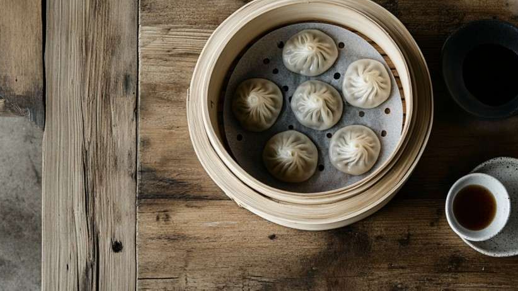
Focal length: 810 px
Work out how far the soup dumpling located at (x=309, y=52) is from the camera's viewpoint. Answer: About 0.751 m.
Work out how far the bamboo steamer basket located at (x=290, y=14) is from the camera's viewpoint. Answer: About 0.755 m.
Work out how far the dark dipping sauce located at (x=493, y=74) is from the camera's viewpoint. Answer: About 0.746 m.
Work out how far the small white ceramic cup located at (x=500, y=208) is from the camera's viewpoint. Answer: About 0.723 m.
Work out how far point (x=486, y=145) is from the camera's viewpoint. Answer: About 0.772 m.
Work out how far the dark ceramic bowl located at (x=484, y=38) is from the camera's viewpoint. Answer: About 0.752 m.
